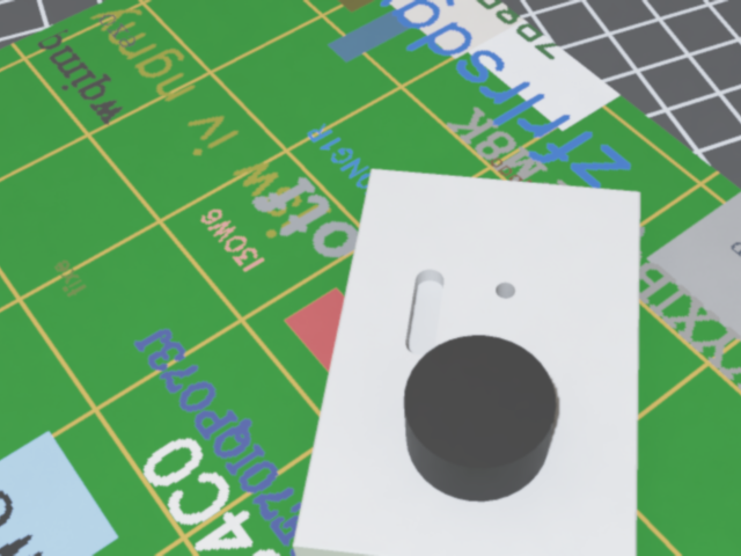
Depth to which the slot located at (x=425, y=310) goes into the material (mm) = 5 millimetres
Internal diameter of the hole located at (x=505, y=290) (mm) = 5 millimetres
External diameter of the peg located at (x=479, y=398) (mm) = 36 millimetres
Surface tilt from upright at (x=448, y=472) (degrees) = 0°
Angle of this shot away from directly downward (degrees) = 36°
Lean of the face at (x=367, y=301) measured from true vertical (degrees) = 90°
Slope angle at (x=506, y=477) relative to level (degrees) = 90°
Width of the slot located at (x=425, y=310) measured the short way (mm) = 8 millimetres
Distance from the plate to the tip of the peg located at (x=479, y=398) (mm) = 18 millimetres
